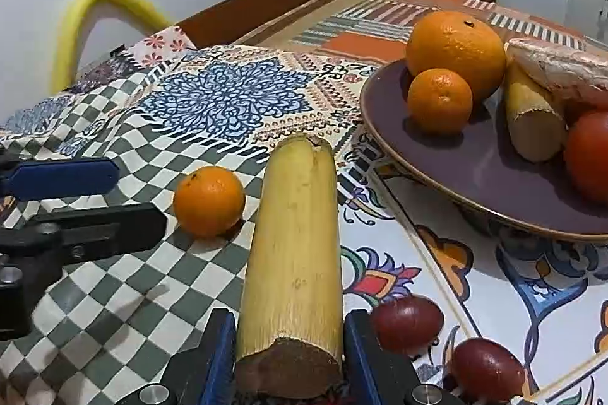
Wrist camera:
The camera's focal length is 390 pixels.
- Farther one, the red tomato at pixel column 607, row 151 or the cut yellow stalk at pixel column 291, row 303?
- The red tomato
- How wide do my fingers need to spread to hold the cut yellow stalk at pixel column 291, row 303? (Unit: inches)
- Approx. 1.2 inches
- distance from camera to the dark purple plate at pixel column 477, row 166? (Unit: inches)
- Approx. 7.5 inches
